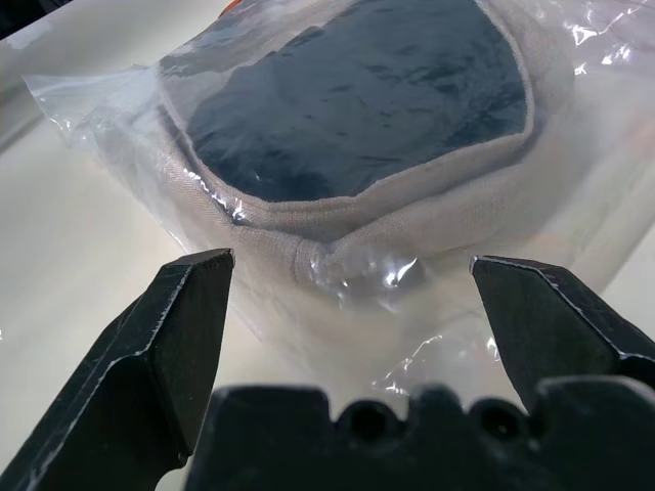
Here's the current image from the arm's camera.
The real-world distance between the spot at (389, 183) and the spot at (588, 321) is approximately 3.1in.
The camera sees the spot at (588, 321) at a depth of 2.5in.
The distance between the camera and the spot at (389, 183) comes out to 5.2in.
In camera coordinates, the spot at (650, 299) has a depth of 5.6in.
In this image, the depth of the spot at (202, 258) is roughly 3.4in.
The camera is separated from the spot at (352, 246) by 5.0in.
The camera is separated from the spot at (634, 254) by 5.9in.
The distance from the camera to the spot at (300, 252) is 5.1in.
